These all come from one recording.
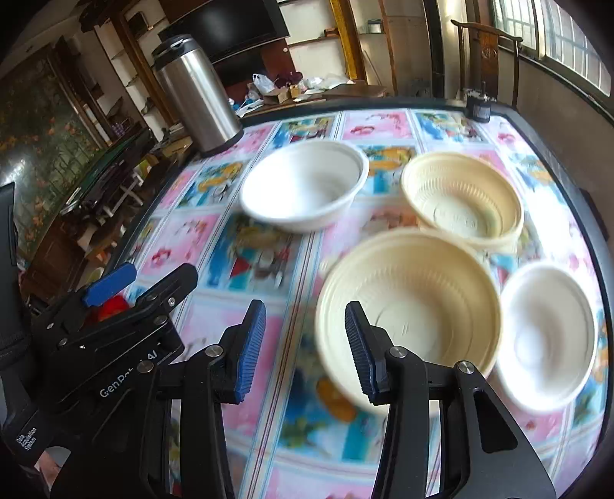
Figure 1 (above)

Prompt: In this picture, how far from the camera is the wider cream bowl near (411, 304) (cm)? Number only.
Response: 19.5

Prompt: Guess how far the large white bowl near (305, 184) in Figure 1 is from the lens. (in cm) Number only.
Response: 31.9

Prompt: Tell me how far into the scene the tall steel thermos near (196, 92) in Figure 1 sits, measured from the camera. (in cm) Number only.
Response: 37.8

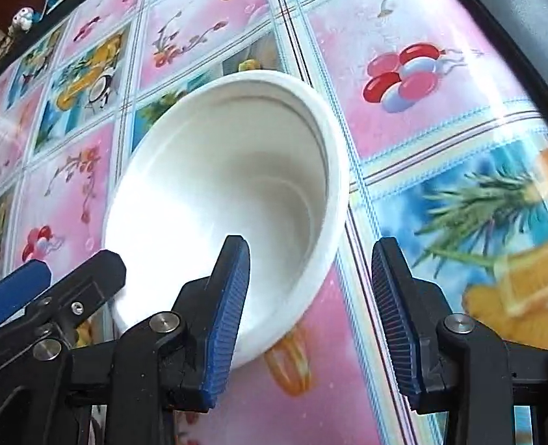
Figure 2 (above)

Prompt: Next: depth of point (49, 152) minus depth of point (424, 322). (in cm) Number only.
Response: 25.4

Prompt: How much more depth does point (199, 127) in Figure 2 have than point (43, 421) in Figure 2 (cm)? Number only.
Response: 13.7

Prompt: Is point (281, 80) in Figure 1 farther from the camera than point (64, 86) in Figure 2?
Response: Yes.

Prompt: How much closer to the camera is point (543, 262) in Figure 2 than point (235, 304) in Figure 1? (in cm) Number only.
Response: 12.1

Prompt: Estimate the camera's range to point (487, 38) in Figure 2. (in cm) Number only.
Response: 17.3

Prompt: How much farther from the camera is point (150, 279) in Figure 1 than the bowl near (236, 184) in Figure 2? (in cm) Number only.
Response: 10.2

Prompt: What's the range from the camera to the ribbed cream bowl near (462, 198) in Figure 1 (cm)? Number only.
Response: 24.4

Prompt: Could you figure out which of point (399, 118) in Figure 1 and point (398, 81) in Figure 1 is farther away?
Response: point (398, 81) in Figure 1

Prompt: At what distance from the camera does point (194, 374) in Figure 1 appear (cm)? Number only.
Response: 6.5

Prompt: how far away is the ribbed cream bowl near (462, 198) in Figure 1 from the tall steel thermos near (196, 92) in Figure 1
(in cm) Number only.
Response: 52.1

